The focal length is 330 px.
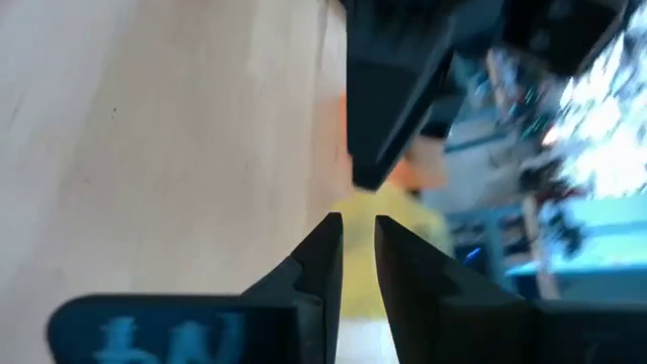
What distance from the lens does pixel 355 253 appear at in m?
0.313

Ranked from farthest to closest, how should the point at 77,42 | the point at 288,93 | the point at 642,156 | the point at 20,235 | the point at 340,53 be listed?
the point at 642,156
the point at 340,53
the point at 288,93
the point at 77,42
the point at 20,235

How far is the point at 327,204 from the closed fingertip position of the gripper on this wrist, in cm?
25.4

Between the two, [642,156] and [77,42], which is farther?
[642,156]

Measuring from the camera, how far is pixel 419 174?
51.4 centimetres

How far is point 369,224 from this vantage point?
12.69 inches

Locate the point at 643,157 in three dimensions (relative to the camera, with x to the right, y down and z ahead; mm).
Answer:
(2476, -187, 2507)

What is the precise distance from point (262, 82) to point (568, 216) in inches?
125.91

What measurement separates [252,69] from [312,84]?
0.103 meters

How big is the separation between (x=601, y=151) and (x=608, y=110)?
1.052ft

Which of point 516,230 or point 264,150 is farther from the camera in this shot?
point 516,230

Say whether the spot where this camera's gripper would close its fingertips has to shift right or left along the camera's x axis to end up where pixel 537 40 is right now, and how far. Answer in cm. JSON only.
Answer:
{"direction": "right", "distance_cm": 9.6}

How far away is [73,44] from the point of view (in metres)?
0.183

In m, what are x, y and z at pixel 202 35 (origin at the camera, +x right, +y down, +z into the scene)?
(-0.097, -0.118, 0.265)

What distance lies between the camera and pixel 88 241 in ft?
0.551

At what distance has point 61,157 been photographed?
0.166 meters

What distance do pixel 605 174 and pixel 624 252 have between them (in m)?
0.618

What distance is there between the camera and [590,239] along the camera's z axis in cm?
261.8

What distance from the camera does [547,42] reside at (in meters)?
0.159

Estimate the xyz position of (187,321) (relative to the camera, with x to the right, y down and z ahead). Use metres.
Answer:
(-0.014, 0.015, 0.035)

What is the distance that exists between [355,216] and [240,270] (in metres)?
0.129

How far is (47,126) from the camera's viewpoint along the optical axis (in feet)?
0.538

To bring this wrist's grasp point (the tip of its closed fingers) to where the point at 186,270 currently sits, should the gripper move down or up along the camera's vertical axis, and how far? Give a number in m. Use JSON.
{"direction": "down", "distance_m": 0.038}

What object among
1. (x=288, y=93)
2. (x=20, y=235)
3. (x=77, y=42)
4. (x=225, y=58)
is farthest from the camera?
(x=288, y=93)

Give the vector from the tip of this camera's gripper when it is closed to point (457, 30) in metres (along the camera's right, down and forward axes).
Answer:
(0.043, -0.078, 0.019)

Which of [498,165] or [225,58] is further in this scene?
[498,165]

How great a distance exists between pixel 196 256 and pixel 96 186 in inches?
2.89
